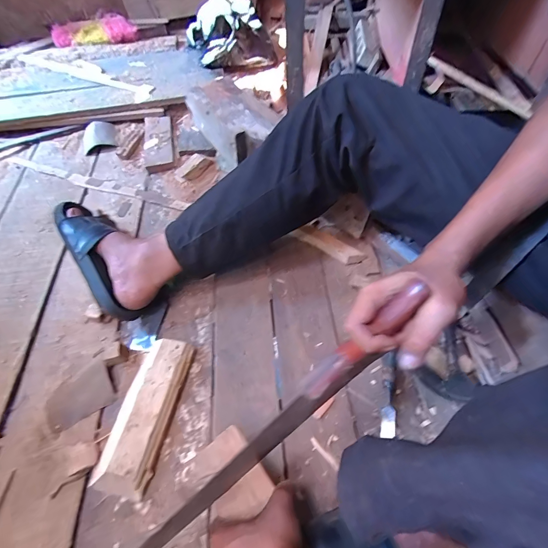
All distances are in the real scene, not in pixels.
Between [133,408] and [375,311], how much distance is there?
389mm

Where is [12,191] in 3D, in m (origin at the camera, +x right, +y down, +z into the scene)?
(-0.667, -0.209, 0.828)

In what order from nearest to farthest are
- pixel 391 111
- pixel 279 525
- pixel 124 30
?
1. pixel 279 525
2. pixel 391 111
3. pixel 124 30

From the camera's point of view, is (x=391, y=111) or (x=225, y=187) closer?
(x=391, y=111)

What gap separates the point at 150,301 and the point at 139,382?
13.8 cm

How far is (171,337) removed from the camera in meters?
0.568

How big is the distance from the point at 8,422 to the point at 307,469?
476mm

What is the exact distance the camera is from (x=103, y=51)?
1.073 meters

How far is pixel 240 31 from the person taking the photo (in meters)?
0.865

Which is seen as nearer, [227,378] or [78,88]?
[227,378]

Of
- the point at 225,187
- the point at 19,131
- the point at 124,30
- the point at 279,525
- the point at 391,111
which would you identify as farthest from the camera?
the point at 124,30

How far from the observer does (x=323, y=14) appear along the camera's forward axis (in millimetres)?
1062

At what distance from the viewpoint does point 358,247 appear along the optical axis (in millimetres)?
655

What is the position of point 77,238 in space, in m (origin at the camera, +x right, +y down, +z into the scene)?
(-0.350, -0.063, 0.575)

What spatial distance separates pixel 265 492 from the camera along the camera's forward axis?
363mm

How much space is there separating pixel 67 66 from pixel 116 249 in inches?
33.57

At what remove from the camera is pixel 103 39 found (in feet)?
3.518

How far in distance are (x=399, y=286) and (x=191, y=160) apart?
2.202 ft

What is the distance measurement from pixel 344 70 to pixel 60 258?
900 millimetres

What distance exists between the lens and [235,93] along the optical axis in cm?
75.1

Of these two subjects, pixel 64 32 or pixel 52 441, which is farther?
pixel 64 32

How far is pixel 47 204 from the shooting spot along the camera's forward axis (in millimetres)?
789

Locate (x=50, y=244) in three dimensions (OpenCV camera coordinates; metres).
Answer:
(-0.494, -0.063, 0.714)
